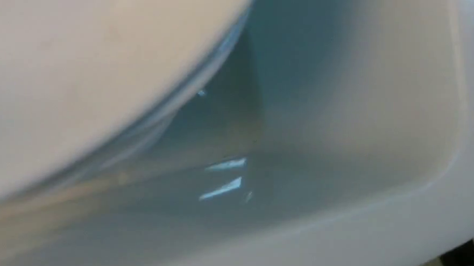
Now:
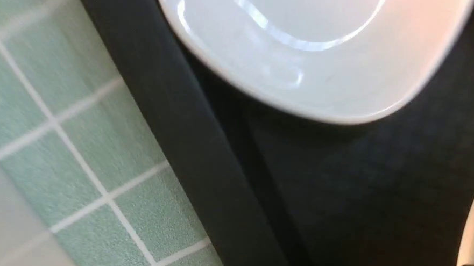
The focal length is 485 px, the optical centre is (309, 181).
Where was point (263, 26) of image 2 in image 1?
out of view
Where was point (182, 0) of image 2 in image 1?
out of view
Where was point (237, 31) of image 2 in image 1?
out of view
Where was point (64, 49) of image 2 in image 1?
out of view
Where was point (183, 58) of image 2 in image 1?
out of view
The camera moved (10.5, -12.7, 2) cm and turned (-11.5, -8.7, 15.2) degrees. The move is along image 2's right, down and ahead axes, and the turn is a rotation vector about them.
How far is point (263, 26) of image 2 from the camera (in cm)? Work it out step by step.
Same point in image 1: out of view, so can't triangulate
Depth by eye ≈ 20.9 cm
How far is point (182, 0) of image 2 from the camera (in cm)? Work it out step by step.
Same point in image 1: out of view, so can't triangulate
Depth by eye ≈ 18.1 cm
